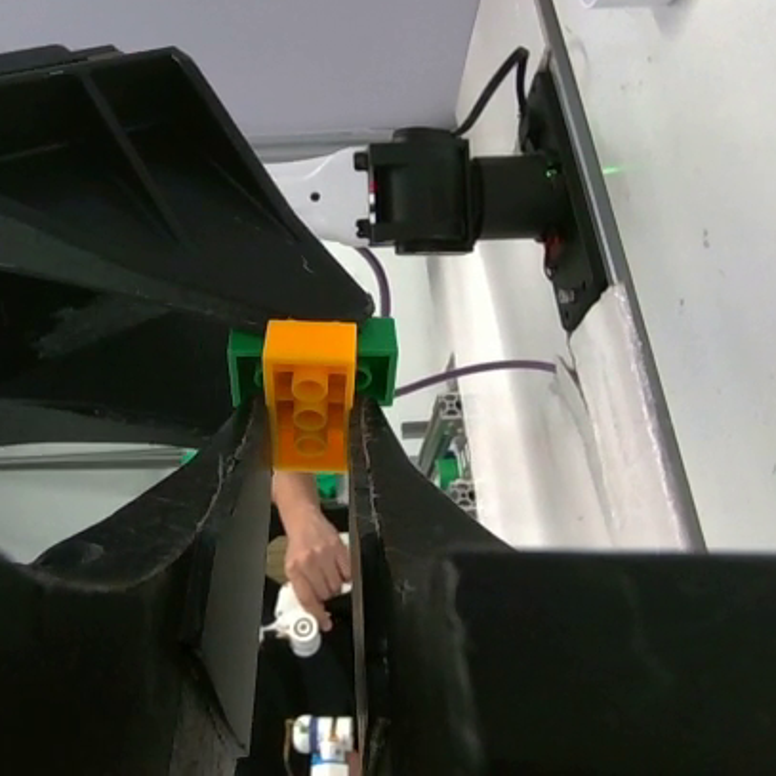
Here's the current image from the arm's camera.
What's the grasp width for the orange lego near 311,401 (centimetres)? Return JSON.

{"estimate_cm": 1.6}

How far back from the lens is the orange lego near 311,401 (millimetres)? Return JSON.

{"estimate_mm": 133}

